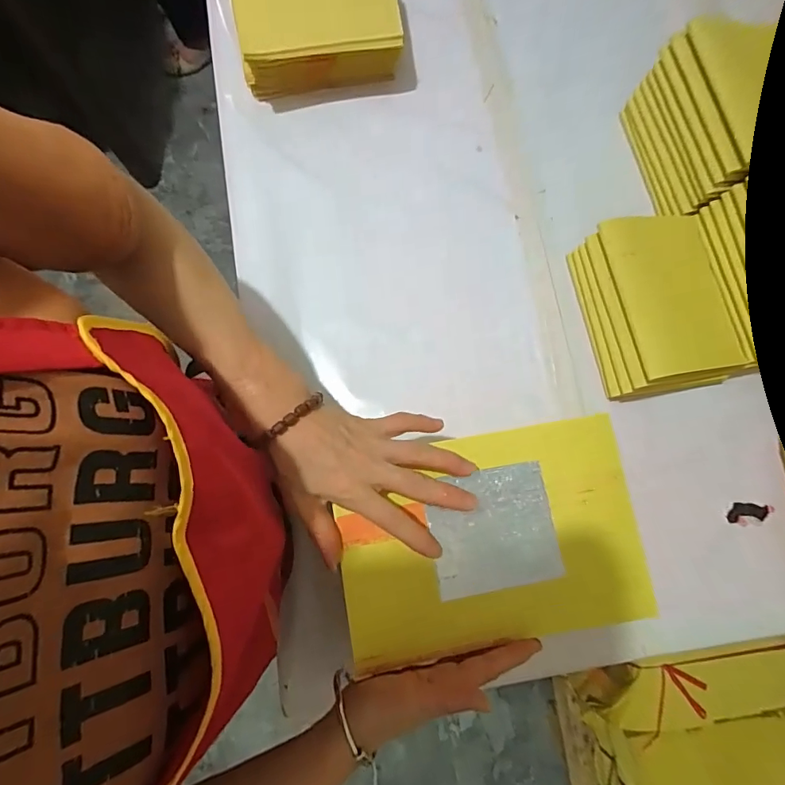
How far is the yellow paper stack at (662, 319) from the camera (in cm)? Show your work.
Endpoints: (631, 216), (684, 389)
True span ~ 17.5 cm
Span in pixels = sqrt((684 - 631)**2 + (389 - 216)**2) = 181 px
Focal length ~ 460 px
Depth = focal length * true span / span in pixels = 460 * 17.5 / 181 = 44.5 cm
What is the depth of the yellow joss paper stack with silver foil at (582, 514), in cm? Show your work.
Endpoints: (340, 571), (632, 511)
True span ~ 22.6 cm
Span in pixels = sqrt((632 - 340)**2 + (571 - 511)**2) = 298 px
Depth = focal length * true span / span in pixels = 460 * 22.6 / 298 = 34.9 cm
